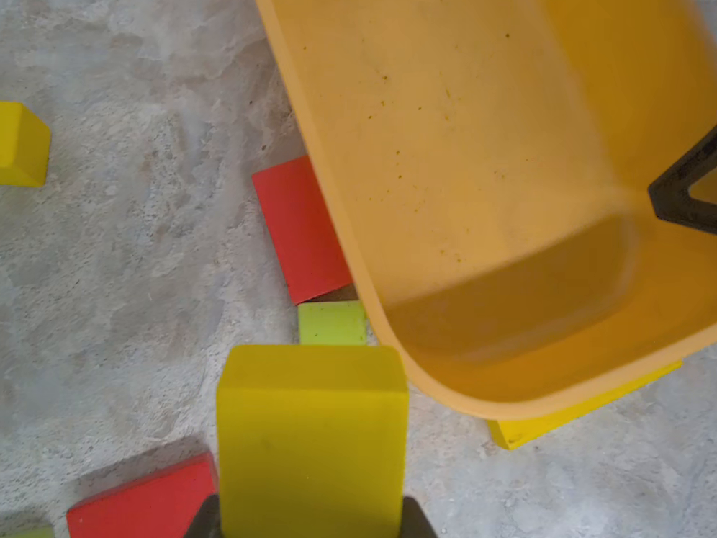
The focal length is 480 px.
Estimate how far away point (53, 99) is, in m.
0.230
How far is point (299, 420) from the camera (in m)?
0.077
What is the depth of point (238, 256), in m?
0.222
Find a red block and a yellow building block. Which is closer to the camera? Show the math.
Red block: at (314, 266), depth: about 21.2 cm
Yellow building block: at (309, 404), depth: about 7.7 cm
Compare the depths: 7.7 < 21.2
Answer: yellow building block
